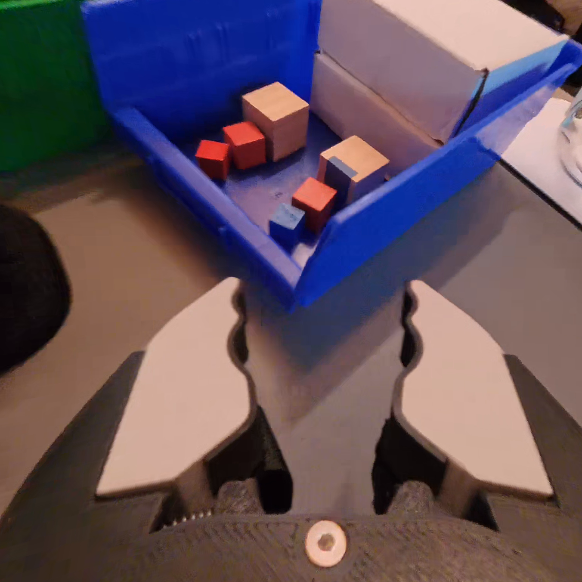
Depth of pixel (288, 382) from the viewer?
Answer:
21.6 cm
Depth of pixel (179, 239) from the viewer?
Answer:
27.0 cm
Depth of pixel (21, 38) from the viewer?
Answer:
23.2 cm
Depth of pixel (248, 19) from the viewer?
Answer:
28.5 cm
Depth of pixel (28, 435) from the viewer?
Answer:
19.8 cm
